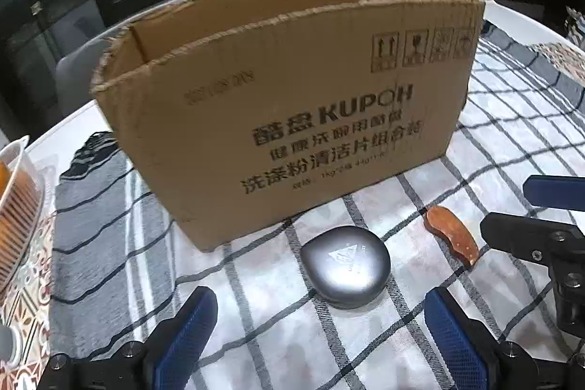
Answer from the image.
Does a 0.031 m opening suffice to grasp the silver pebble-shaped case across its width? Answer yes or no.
No.
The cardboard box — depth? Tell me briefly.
Somewhere near 0.142 m.
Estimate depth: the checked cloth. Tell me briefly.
Around 0.154 m.
